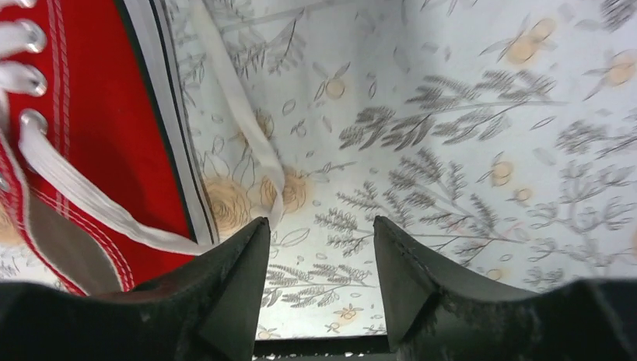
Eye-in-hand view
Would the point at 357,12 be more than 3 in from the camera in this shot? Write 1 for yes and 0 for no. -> 1
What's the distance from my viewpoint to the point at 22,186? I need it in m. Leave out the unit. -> 0.126
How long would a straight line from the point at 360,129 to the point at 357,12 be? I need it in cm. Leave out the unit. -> 5.5
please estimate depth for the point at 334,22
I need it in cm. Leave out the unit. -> 15.8
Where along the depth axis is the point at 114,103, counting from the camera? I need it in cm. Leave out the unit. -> 14.1
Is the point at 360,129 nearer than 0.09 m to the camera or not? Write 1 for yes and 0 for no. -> 0
